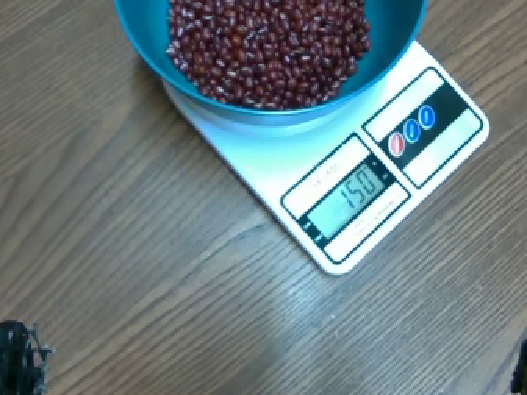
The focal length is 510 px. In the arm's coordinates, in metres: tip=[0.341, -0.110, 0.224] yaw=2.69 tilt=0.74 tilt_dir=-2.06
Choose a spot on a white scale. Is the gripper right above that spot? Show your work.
White scale: at (341, 170)
Spot straight below the gripper: (267, 329)
Gap right in the picture ≈ 0.046 m
Gap up in the picture ≈ 0.098 m
Picture right, in the arm's axes = (cos(yaw), sin(yaw)) = (cos(2.69), sin(2.69)) = (-0.900, 0.436)
Picture up, in the arm's axes = (-sin(yaw), cos(yaw)) = (-0.436, -0.900)
Move = gap right · picture right + gap up · picture up = 0.046 · (-0.900, 0.436) + 0.098 · (-0.436, -0.900) = (-0.084, -0.068) m
Target = tip + move = (0.341, -0.110) + (-0.084, -0.068) = (0.257, -0.178) m
Length of the move = √((-0.084)² + (-0.068)²) = 0.108 m
Lined up (within 0.02 m)? 0.108 ≥ 0.02, so no
